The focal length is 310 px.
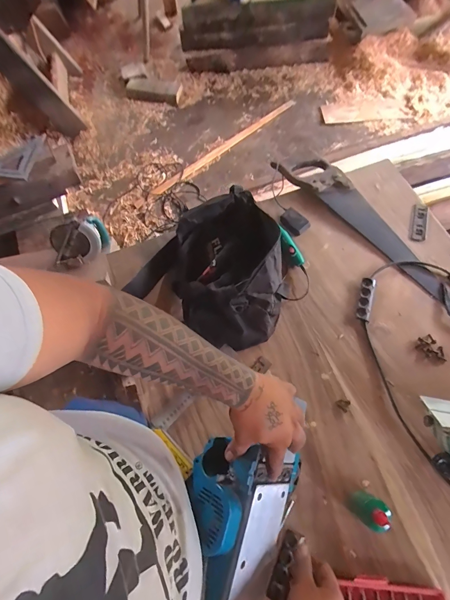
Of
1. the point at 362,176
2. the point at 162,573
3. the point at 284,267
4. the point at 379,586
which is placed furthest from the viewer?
the point at 362,176

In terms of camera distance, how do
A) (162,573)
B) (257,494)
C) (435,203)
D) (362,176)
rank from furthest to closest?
(435,203)
(362,176)
(257,494)
(162,573)

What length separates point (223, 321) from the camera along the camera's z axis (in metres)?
0.66

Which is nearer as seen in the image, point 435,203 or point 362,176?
point 362,176

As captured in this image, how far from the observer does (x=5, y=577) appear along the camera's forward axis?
15.4cm

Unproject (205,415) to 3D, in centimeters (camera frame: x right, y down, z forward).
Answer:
(-3.9, 23.9, 63.4)

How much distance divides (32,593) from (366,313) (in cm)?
69.4

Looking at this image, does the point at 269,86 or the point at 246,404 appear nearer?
the point at 246,404

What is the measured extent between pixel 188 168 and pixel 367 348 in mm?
1469

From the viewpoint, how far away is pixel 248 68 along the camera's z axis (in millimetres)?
2255

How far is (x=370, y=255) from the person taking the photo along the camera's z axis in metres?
0.77

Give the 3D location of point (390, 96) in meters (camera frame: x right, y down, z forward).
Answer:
(1.153, -1.416, 2.138)

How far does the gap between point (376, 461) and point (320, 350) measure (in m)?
0.23

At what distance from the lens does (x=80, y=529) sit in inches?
8.10

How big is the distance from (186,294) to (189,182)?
122.9cm

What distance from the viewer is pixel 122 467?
1.093 ft

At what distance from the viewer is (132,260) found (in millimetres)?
807

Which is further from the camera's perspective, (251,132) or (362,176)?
(251,132)

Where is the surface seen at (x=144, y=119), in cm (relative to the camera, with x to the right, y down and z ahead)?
(-48.1, -107.1, 182.4)

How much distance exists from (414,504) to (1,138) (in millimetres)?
2095

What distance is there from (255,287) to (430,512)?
0.52 meters

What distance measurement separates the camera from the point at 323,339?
69.0cm

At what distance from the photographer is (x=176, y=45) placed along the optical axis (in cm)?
221.5
